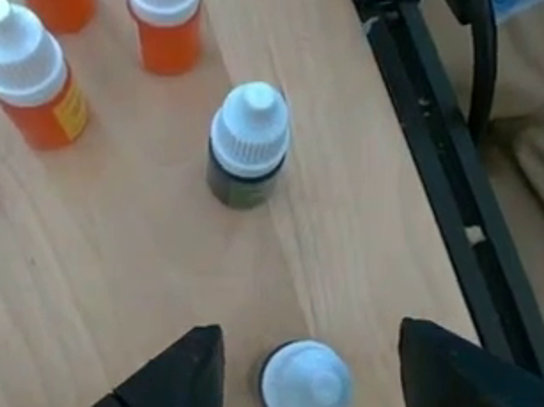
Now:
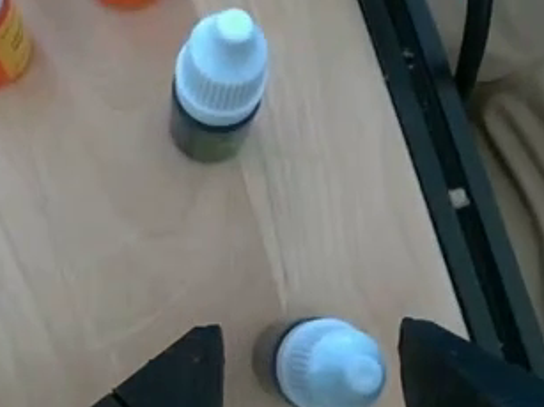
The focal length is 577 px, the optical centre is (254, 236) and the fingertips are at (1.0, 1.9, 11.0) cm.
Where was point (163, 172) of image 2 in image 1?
[202, 218]
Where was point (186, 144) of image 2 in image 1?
[222, 193]
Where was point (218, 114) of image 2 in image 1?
[249, 167]
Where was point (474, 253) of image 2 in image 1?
[491, 285]
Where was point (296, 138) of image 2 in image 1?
[320, 185]
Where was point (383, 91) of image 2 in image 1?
[400, 137]
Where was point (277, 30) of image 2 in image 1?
[301, 88]
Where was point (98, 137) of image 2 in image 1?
[144, 188]
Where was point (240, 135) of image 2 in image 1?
[268, 184]
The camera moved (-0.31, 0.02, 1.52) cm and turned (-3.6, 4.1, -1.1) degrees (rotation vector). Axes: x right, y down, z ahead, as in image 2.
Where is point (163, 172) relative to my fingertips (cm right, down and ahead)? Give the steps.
In image 1: (202, 218)
Lens distortion: small
Without the rotation = (202, 218) rotated by (3.6, -4.1, 1.1) degrees = (160, 180)
Parallax in y = 180 - 172 = 8 px, too small to triangulate
Depth ≈ 13.3 cm
Right of the camera = (x - centre x) * depth / focal length = (163 - 254) * 13.3 / 577 = -2.1 cm
Down from the camera = (y - centre y) * depth / focal length = (172 - 236) * 13.3 / 577 = -1.5 cm
From the fingertips = (right, down, depth) - fingertips = (-2.1, -1.5, 13.3) - (1.0, 1.9, 11.0) = (-3.1, -3.4, 2.3) cm
Is that point where the fingertips would close? no
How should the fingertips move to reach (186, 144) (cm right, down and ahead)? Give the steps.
In image 1: (222, 193)
Lens distortion: small
Without the rotation = (222, 193) rotated by (3.6, -4.1, 1.1) degrees = (181, 155)
Parallax in y = 155 - 144 = 11 px
Pixels from centre = 155 - 236 = -81 px
Depth = (focal length * move down - pixels from centre * move ahead) / parallax = (577 * 0.02 - (-81) * 1.52) / 11 = (11.54 - (-123.12)) / 11 = 134.66 / 11 = 12.2 cm
Right of the camera = (x - centre x) * depth / focal length = (186 - 254) * 12.2 / 577 = -1.4 cm
Down from the camera = (y - centre y) * depth / focal length = (144 - 236) * 12.2 / 577 = -1.9 cm
From the fingertips = (right, down, depth) - fingertips = (-1.4, -1.9, 12.2) - (1.0, 1.9, 11.0) = (-2.4, -3.8, 1.2) cm
Is that point where the fingertips would close? no
